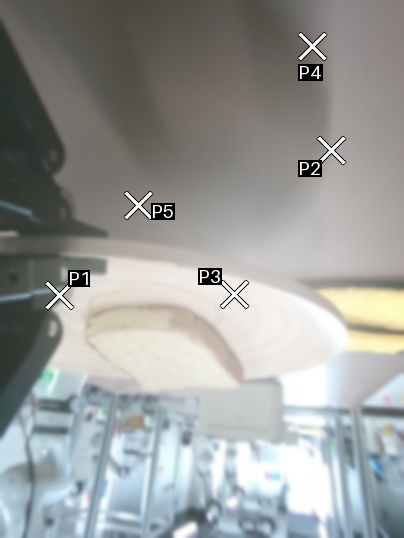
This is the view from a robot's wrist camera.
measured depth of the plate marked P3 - 20.0 centimetres
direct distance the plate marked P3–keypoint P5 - 13.5 centimetres
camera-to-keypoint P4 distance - 16.0 centimetres
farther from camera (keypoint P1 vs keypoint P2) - Keypoint P2
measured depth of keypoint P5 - 28.6 centimetres
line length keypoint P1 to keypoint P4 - 16.7 centimetres
